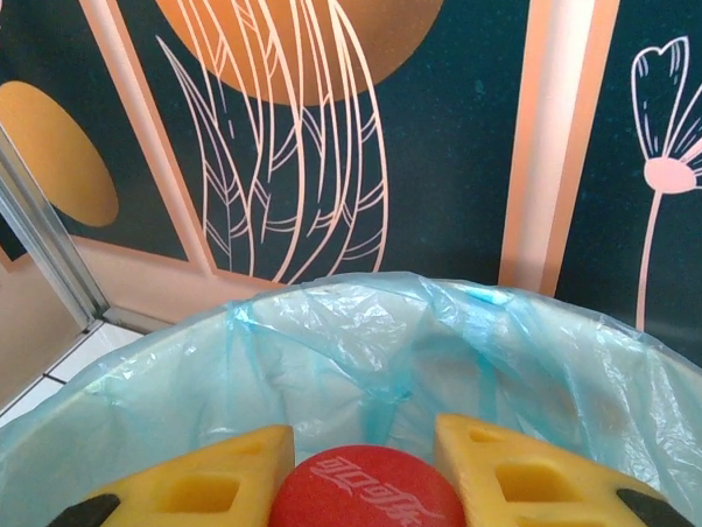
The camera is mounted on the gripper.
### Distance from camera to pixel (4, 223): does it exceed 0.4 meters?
Yep.

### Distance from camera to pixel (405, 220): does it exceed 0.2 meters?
Yep.

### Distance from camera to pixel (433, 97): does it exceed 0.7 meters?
Nope.

